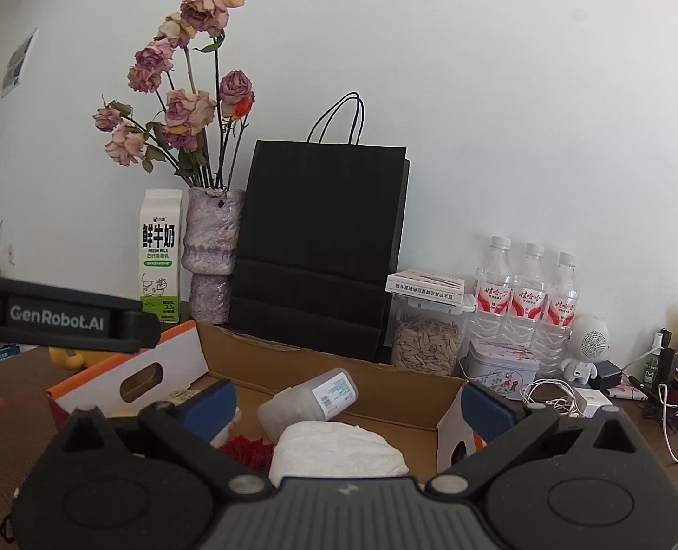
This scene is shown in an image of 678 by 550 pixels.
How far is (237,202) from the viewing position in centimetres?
55.1

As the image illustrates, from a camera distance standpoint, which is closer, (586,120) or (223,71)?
(586,120)

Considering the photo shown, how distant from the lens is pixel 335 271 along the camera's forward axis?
0.51 m

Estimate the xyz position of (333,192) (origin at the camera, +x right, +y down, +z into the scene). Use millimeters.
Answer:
(-8, -121, 499)

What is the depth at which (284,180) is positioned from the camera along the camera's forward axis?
52.1 centimetres

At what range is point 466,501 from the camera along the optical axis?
0.152 ft

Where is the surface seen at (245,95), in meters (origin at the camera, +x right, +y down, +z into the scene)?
(-0.136, -0.262, 0.440)

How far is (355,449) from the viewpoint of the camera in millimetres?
234

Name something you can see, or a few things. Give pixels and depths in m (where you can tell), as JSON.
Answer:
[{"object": "white crumpled tissue wad", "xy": [338, 450], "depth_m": 0.227}, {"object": "clear plastic bottle", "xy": [310, 399]}, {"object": "tin", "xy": [503, 368], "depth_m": 0.436}]

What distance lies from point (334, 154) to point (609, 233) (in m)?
0.50

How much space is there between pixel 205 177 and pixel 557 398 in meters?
0.66

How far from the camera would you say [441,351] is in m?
0.47

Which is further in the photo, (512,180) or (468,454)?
(512,180)

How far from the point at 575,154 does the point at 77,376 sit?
75.1 centimetres

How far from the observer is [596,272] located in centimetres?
49.4

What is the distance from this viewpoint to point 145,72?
465 millimetres

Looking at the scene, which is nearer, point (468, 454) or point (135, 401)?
point (468, 454)

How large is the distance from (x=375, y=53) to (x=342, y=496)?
2.247 feet
